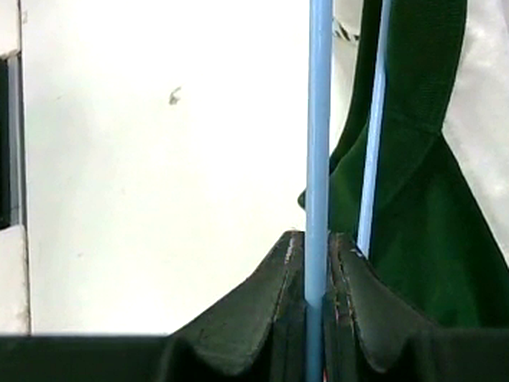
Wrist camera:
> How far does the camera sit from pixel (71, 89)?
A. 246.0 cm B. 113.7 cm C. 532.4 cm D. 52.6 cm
D
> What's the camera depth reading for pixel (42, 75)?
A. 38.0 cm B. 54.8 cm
B
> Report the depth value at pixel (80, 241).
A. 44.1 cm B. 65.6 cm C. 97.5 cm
A
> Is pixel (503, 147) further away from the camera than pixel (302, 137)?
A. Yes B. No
B
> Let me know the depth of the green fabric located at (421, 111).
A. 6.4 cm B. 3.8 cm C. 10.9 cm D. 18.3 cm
D
